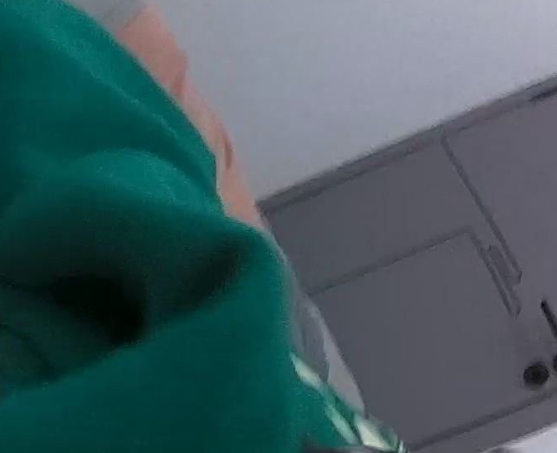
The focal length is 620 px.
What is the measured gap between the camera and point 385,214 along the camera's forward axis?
1.622 meters

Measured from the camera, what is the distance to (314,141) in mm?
1725

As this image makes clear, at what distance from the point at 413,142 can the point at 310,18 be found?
46.8 centimetres

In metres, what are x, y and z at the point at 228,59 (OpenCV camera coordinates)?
(-0.116, -0.420, 1.544)

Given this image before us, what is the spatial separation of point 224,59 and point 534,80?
900 millimetres

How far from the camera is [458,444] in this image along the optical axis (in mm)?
1227

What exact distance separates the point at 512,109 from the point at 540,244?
17.66 inches

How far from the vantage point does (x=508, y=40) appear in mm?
1598

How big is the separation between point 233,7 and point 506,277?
90.3cm

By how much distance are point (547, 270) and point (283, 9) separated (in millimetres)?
876

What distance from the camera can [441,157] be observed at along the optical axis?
65.52 inches

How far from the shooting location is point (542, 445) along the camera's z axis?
116.1 centimetres

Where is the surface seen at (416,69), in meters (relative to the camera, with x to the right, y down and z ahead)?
(0.377, -0.421, 1.624)

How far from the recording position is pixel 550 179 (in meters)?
1.505

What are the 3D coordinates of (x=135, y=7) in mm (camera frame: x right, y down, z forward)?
(-100, -163, 435)

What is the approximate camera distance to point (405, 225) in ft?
5.186

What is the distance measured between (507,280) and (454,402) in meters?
0.314

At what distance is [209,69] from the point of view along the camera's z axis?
1.553m
